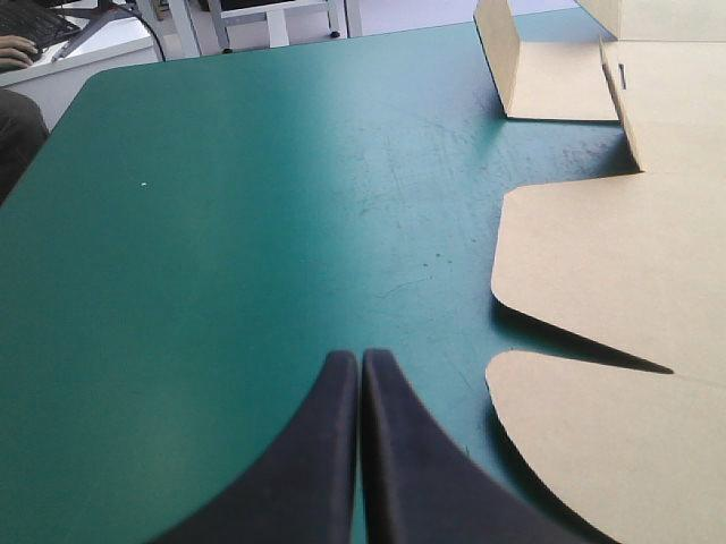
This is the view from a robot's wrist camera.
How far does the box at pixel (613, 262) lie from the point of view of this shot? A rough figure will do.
15 inches
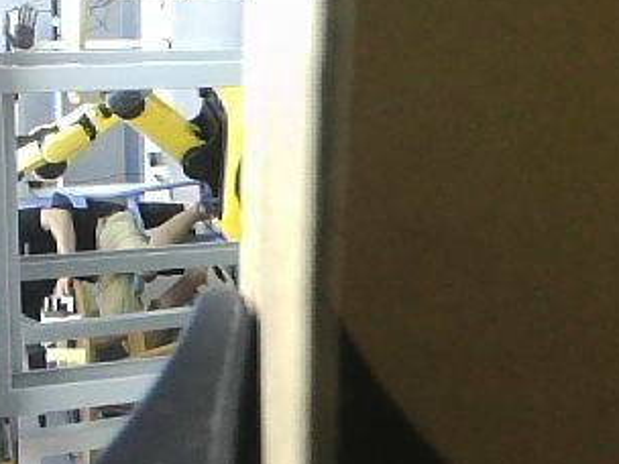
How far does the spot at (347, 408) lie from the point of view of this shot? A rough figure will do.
4 inches
